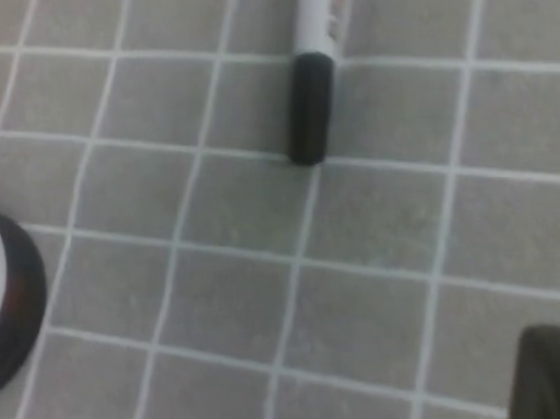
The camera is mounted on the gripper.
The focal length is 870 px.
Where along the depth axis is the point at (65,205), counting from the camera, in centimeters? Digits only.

34.5

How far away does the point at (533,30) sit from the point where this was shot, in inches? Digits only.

12.1

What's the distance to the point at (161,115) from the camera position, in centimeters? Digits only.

34.4

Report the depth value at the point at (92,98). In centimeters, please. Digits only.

35.7

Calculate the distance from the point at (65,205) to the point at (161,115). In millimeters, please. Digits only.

53

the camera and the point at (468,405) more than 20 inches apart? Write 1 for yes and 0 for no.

0

